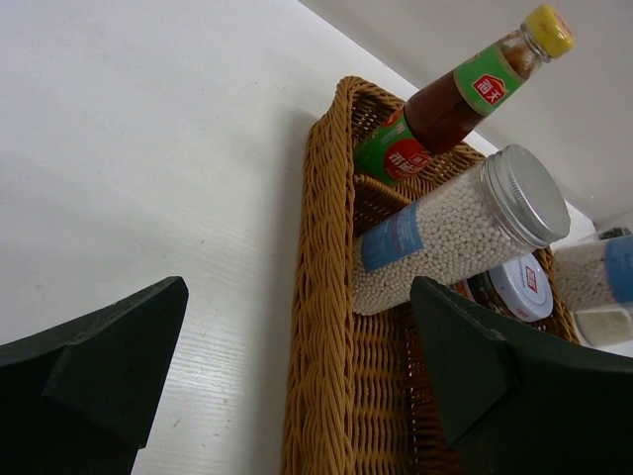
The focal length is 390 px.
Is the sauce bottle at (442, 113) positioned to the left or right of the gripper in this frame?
right
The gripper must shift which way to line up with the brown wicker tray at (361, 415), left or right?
right
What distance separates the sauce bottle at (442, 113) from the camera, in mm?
279
